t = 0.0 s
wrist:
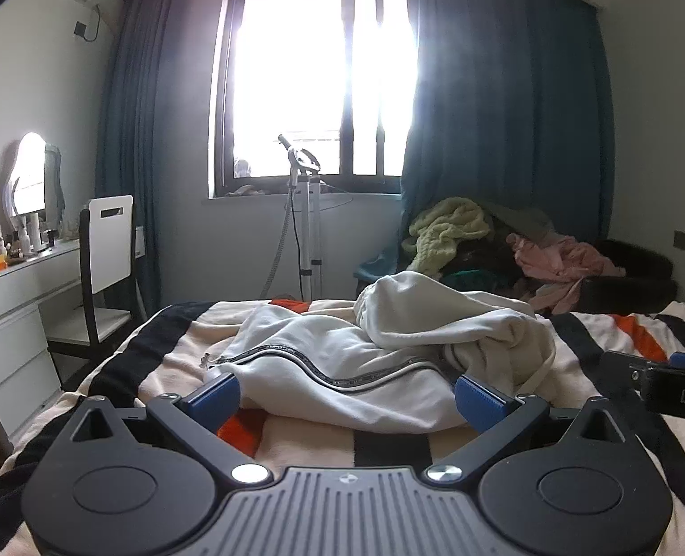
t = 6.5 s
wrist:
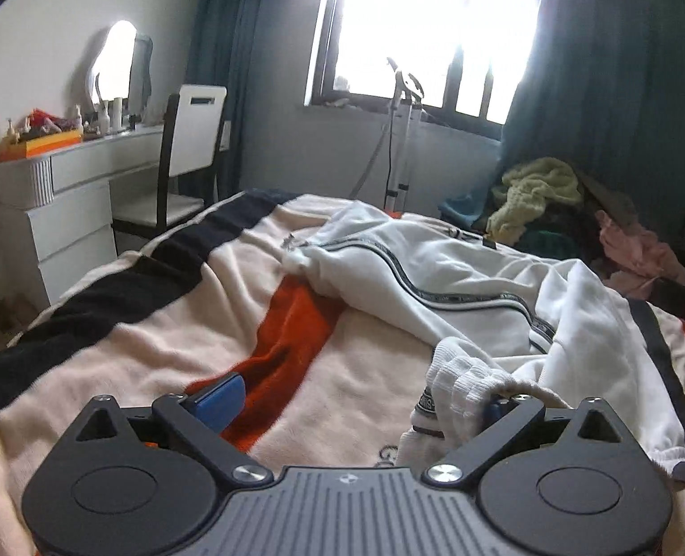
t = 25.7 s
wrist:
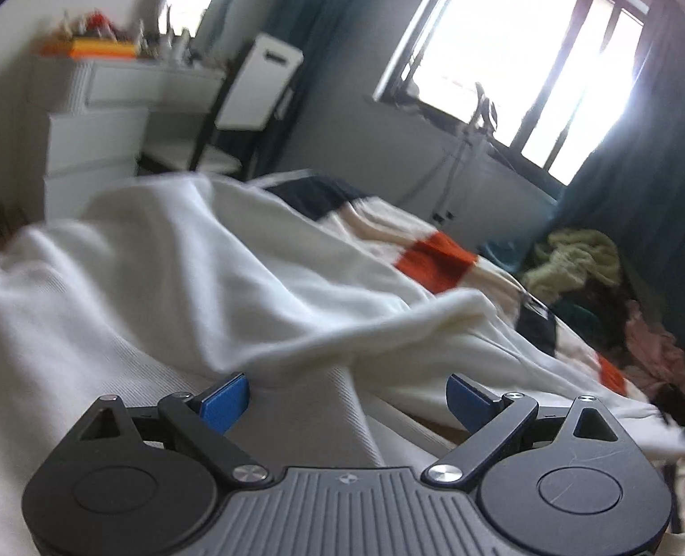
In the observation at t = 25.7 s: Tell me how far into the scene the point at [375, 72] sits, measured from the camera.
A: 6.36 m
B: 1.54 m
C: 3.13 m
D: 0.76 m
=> B: 1.54 m
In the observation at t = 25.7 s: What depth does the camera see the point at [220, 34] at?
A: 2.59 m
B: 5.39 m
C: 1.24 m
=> C: 1.24 m
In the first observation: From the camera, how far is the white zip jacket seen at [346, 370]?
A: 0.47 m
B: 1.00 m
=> A: 0.47 m
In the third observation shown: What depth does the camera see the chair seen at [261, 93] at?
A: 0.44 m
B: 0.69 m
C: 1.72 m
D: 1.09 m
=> D: 1.09 m
